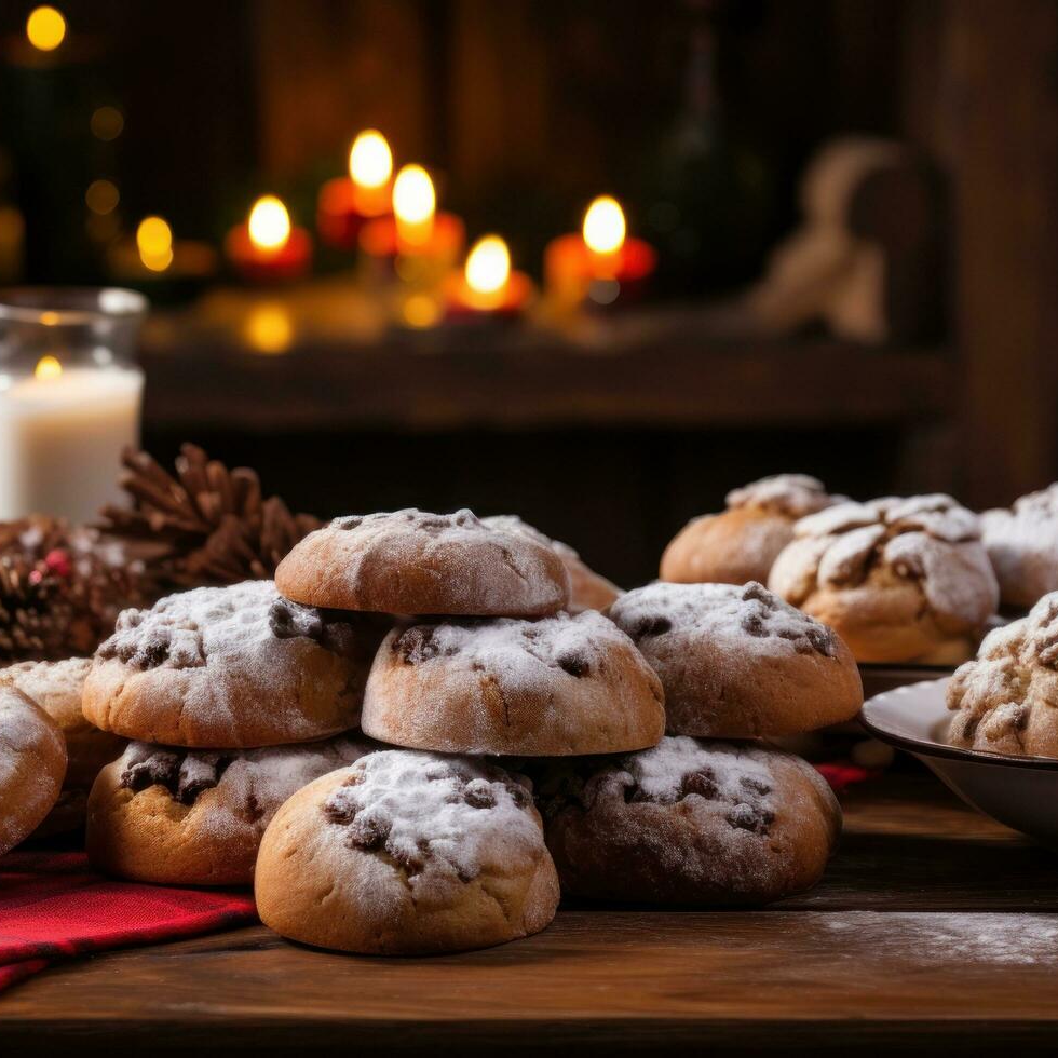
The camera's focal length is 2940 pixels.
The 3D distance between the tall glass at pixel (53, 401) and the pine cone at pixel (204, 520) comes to 125 mm.
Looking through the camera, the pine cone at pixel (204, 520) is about 986 mm away.
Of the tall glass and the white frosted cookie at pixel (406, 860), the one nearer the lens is the white frosted cookie.
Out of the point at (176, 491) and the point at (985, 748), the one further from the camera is the point at (176, 491).
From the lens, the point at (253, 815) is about 810 mm away.
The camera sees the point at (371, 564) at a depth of 804 mm.
